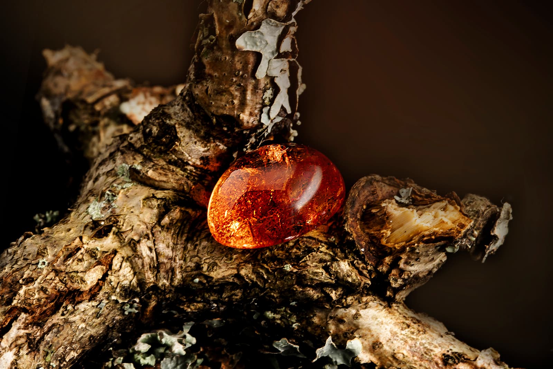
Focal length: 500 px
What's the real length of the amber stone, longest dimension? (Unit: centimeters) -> 2.2 centimeters
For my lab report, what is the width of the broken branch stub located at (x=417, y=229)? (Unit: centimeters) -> 1.6 centimeters
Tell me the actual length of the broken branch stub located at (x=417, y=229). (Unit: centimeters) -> 2.6 centimeters
